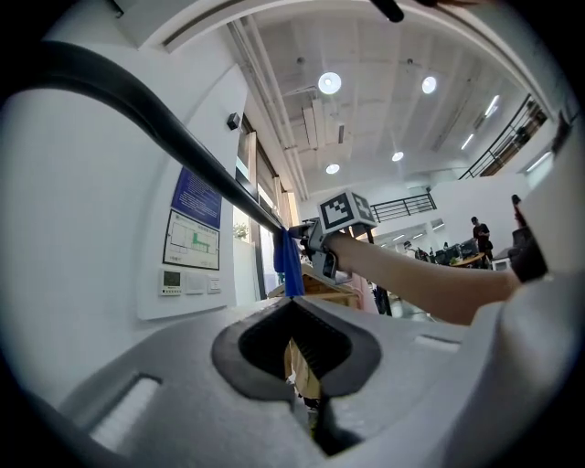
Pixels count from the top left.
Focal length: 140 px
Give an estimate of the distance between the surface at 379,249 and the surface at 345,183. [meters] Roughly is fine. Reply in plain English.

That's roughly 5.5 metres.

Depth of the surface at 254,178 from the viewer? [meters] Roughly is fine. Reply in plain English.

I'd estimate 2.1 metres.

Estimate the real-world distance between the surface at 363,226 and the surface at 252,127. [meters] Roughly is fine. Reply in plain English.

That's roughly 3.5 metres.

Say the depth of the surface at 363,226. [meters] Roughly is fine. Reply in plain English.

About 0.2 metres from the camera.

